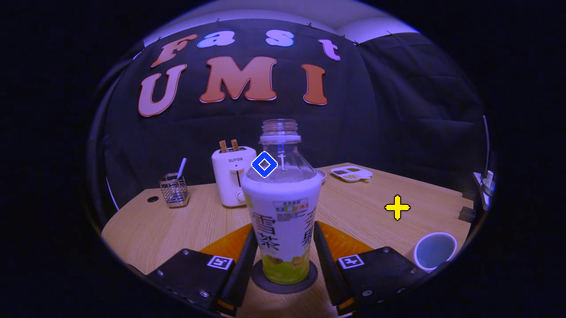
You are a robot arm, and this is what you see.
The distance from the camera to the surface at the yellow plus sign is 27.9 centimetres.
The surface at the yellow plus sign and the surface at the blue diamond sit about 37.7 centimetres from each other.
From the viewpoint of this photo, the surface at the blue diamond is 9.9 centimetres away.
